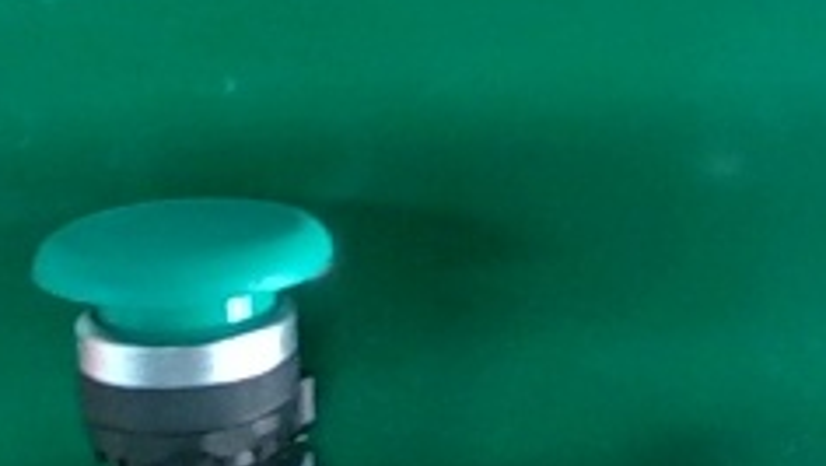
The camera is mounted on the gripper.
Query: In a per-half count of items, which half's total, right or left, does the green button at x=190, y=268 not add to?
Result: right
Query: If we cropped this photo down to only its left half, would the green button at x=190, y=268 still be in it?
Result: yes
